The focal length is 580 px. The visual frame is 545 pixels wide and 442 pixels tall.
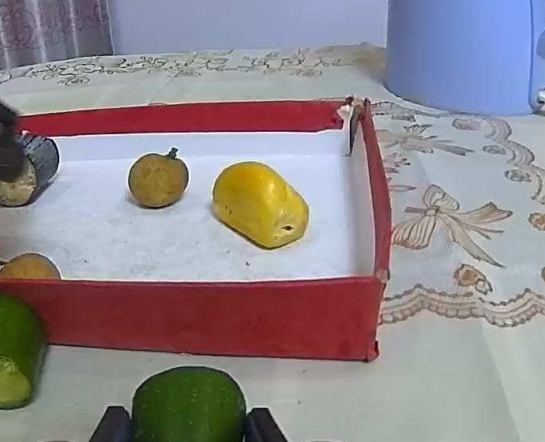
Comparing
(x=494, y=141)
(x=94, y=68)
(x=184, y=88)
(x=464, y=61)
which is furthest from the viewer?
(x=94, y=68)

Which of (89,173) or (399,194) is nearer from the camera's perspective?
(399,194)

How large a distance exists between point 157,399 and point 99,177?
239 millimetres

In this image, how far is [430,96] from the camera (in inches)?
18.72

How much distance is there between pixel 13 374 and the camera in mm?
174

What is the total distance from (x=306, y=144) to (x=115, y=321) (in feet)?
0.645

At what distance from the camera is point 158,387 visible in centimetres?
13.6

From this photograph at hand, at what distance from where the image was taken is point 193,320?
198 mm

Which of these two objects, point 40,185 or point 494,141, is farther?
point 494,141

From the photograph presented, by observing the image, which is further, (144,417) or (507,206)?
(507,206)

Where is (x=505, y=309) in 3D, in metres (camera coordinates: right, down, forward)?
(0.098, 0.034, 0.230)

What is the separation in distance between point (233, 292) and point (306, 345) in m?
0.033

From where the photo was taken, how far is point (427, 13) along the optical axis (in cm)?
45.6

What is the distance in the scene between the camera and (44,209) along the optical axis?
314mm

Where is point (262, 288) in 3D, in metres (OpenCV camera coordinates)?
(-0.003, 0.021, 0.188)

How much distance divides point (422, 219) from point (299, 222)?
0.228ft

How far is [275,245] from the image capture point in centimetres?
26.8

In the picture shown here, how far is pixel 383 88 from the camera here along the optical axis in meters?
0.521

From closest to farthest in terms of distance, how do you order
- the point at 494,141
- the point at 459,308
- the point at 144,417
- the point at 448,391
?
1. the point at 144,417
2. the point at 448,391
3. the point at 459,308
4. the point at 494,141

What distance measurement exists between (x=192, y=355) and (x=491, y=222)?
17.5 centimetres

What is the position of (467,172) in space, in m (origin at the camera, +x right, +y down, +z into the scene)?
(0.120, -0.031, 0.350)

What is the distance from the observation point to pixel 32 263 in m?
0.223

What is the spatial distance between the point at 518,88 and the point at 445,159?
148mm
